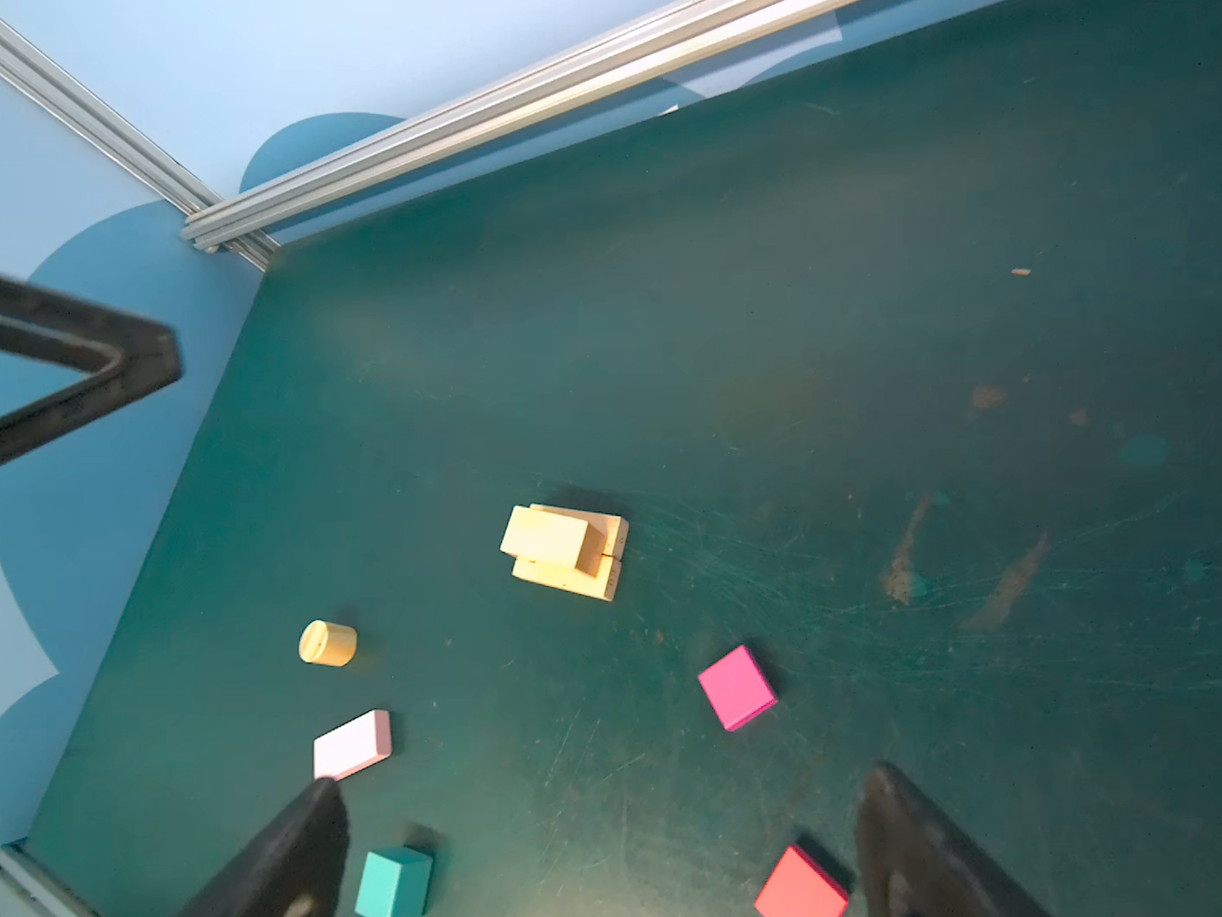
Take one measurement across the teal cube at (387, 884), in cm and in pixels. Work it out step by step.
Real size ≈ 4.1 cm
Edges: (362, 878), (427, 894)
Size in the image = √((427 − 362)² + (894 − 878)²) = 67 px
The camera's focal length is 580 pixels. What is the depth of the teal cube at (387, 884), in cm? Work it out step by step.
Distance = focal length × real size / size in the image = 580 × 4.1 / 67 = 35.5 cm
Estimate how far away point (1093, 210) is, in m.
0.32
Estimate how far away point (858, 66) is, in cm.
43.9
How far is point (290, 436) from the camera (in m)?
0.64
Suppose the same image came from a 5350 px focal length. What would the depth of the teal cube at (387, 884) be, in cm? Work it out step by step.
Distance = focal length × real size / size in the image = 5350 × 4.1 / 67 = 327.4 cm
